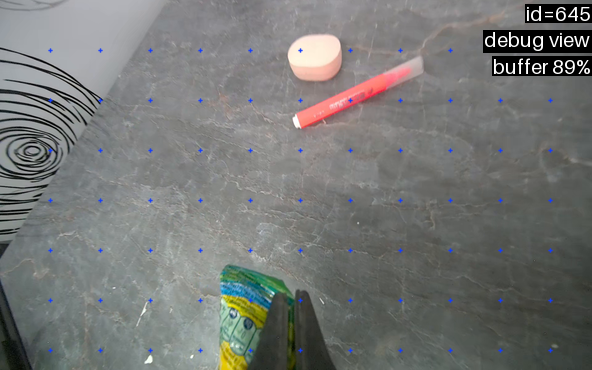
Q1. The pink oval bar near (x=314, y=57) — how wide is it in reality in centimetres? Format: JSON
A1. {"result_cm": 6.0}

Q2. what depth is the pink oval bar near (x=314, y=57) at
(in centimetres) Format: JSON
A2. {"result_cm": 22.2}

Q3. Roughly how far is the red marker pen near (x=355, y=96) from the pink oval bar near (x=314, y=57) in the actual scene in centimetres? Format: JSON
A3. {"result_cm": 6.0}

